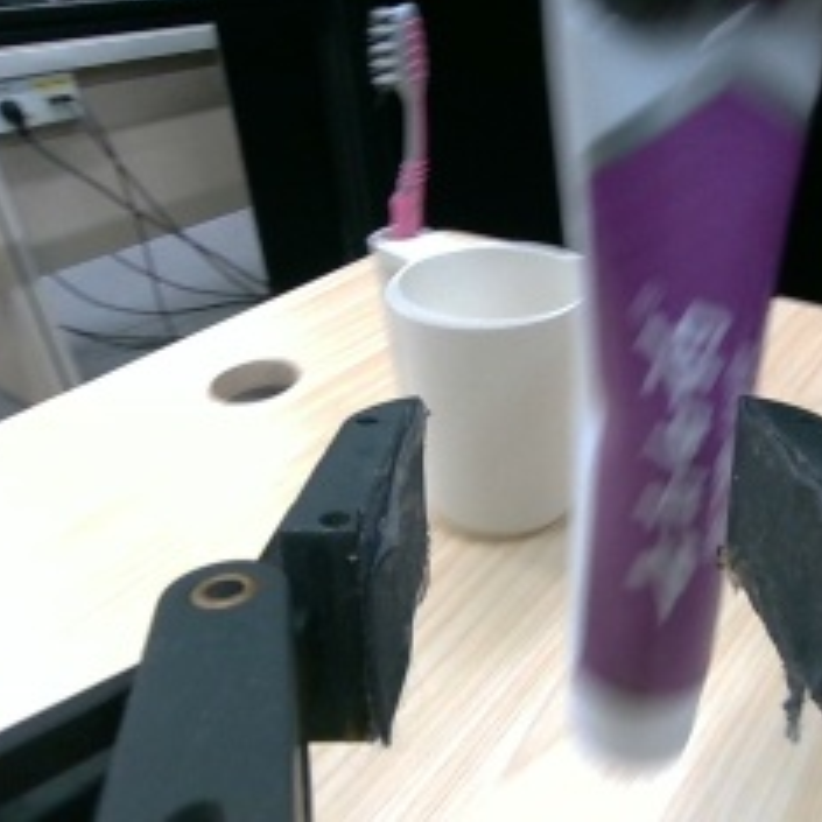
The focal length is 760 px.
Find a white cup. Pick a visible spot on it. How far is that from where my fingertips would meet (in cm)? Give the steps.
Where the fingertips would meet: pixel (585, 452), depth ≈ 11.4 cm
White cup: pixel (487, 404), depth ≈ 26.6 cm
Ahead = object depth - fingertip depth = 26.6 - 11.4 = 15.2 cm
Right of the fingertips ≈ -2.1 cm
Down from the fingertips ≈ -0.7 cm
Total distance = √(ahead² + right² + down²) = √(15.2² + (-2.1)² + (-0.7)²) = 15.4 cm
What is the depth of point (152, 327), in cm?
197.8
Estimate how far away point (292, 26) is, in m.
1.252
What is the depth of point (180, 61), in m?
1.546
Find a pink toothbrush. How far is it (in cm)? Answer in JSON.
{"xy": [414, 120], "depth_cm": 30.0}
